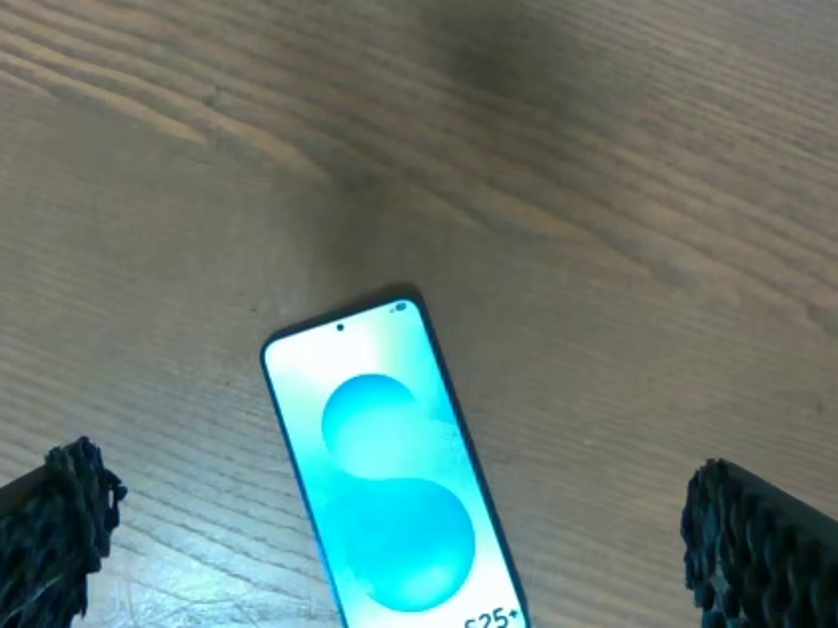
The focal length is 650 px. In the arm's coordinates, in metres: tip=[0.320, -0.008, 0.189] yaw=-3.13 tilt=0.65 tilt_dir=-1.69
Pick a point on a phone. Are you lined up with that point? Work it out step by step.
Phone: pixel (414, 547)
Where the gripper would land if it went straight down: (348, 430)
Error right in the image ≈ 0.029 m
Error up in the image ≈ -0.048 m
Image right, in the arm's axes = (cos(yaw), sin(yaw)) = (cos(-3.13), sin(-3.13)) = (-1.000, -0.012)
Image up, in the arm's axes = (-sin(yaw), cos(yaw)) = (0.012, -1.000)
Move = error right × image right + error up × image up = 0.029 × (-1.000, -0.012) + (-0.048) × (0.012, -1.000) = (-0.030, 0.048) m
Target = tip + move = (0.320, -0.008) + (-0.030, 0.048) = (0.290, 0.040) m
Length of the move = √((-0.030)² + 0.048²) = 0.057 m
Lined up (within 0.02 m)? 0.057 ≥ 0.02, so no
